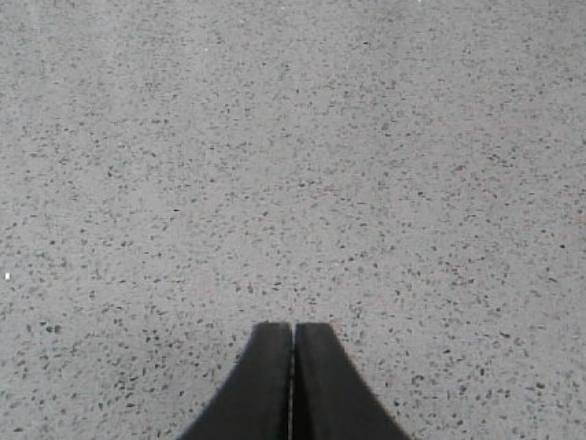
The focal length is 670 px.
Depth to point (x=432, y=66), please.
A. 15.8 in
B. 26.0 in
A
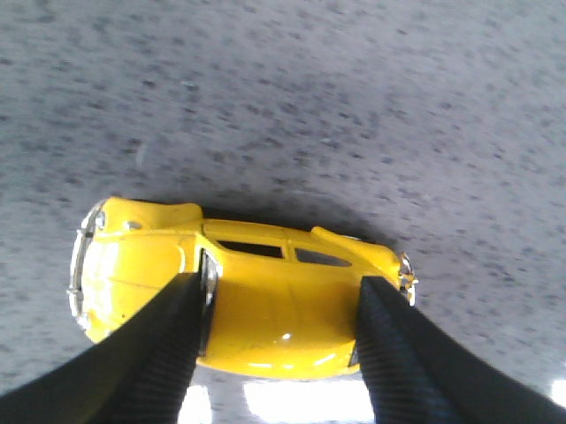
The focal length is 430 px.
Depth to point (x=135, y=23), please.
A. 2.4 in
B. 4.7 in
B
